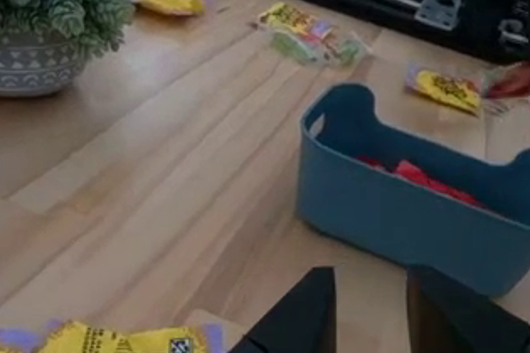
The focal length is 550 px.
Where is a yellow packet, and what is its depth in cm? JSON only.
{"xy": [453, 91], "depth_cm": 54.5}
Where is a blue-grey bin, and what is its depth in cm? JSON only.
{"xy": [364, 204], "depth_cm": 29.9}
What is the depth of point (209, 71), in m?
0.465
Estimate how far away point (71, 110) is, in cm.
36.4
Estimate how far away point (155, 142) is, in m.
0.356
